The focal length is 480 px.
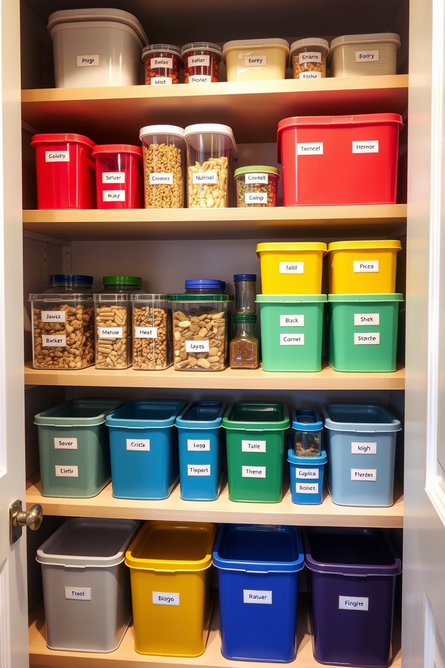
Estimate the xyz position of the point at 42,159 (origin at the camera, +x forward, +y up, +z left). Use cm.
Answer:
(144, 53, 54)

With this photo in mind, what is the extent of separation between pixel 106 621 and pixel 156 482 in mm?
447

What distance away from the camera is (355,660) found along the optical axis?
1.41 metres

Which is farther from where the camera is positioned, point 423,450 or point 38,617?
point 38,617

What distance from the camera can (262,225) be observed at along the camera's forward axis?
57.2 inches

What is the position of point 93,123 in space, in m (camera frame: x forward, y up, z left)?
(1.56, 0.69, 0.42)

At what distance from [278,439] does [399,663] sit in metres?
0.75

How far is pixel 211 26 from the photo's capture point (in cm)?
163

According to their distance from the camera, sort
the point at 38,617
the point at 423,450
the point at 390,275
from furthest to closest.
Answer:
the point at 38,617, the point at 390,275, the point at 423,450

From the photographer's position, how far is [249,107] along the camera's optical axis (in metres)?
1.43

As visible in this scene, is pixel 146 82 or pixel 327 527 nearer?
pixel 146 82

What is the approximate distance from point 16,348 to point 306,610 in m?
1.37

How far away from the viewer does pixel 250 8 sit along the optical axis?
152cm

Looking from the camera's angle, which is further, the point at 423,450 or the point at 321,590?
the point at 321,590

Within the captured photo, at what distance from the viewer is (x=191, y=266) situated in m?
1.81

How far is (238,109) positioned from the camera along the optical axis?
1441 millimetres

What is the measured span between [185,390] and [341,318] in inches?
28.6

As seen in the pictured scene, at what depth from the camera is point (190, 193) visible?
142cm

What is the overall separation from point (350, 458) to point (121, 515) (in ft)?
2.31

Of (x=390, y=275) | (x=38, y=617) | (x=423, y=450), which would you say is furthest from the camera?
(x=38, y=617)

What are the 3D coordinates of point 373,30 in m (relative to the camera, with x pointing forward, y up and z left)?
(1.66, 1.06, -0.53)

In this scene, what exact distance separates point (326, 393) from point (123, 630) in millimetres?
1048

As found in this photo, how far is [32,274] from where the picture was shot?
65.0 inches
